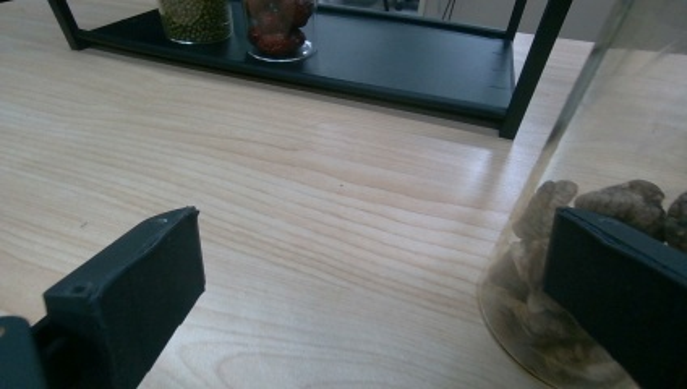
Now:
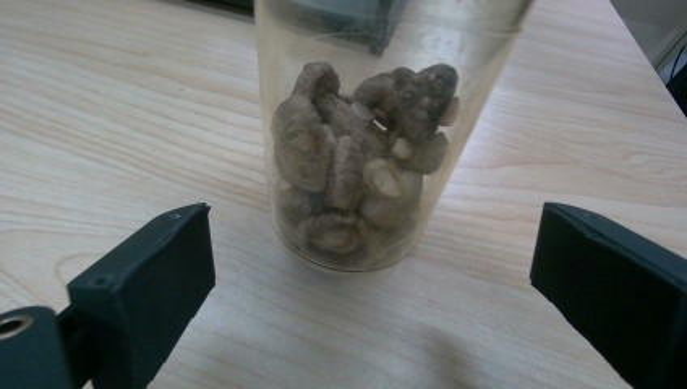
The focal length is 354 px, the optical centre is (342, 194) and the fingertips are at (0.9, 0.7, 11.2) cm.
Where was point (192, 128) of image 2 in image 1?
[368, 229]
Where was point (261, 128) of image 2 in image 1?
[437, 226]
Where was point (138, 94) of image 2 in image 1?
[303, 193]
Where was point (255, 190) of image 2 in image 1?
[459, 299]
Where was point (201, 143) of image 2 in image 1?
[384, 246]
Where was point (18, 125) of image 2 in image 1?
[207, 231]
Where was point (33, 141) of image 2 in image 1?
[225, 249]
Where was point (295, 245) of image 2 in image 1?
[532, 368]
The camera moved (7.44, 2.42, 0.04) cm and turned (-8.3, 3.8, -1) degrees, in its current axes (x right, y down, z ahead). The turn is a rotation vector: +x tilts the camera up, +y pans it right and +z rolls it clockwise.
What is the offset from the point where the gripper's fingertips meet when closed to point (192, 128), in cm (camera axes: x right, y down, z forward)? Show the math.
Match in image 1: (368, 229)
Lens distortion: small
Corrected for the turn = (368, 229) rotated by (8.3, -3.8, 1) degrees = (344, 178)
Shift in x = 344 − 192 = 152 px
Pixels from centre = 344 − 342 = 2 px
Depth = (focal length × move right − pixels from centre × move ahead) ÷ shift = (354 × 7.44 − 2 × 0.04) ÷ 152 = (2633.76 − 0.08) ÷ 152 = 2633.68 ÷ 152 = 17.3 cm
Right of the camera = (x − centre x) × depth ÷ focal length = (192 − 342) × 17.3 ÷ 354 = -7.3 cm
Down from the camera = (y − centre y) × depth ÷ focal length = (128 − 194) × 17.3 ÷ 354 = -3.2 cm
From the fingertips = (right, down, depth) − fingertips = (-7.3, -3.2, 17.3) − (0.9, 0.7, 11.2) = (-8.2, -3.9, 6.1) cm
Between the fingers? no
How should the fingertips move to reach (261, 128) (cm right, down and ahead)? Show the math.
Match in image 1: (437, 226)
Lens distortion: small
Corrected for the turn = (437, 226) rotated by (8.3, -3.8, 1) degrees = (412, 176)
Shift in x = 412 − 261 = 151 px
Pixels from centre = 412 − 342 = 70 px
Depth = (focal length × move right − pixels from centre × move ahead) ÷ shift = (354 × 7.44 − 70 × 0.04) ÷ 151 = (2633.76 − 2.8) ÷ 151 = 2630.96 ÷ 151 = 17.4 cm
Right of the camera = (x − centre x) × depth ÷ focal length = (261 − 342) × 17.4 ÷ 354 = -4.0 cm
Down from the camera = (y − centre y) × depth ÷ focal length = (128 − 194) × 17.4 ÷ 354 = -3.2 cm
From the fingertips = (right, down, depth) − fingertips = (-4.0, -3.2, 17.4) − (0.9, 0.7, 11.2) = (-4.9, -3.9, 6.2) cm
Between the fingers? no
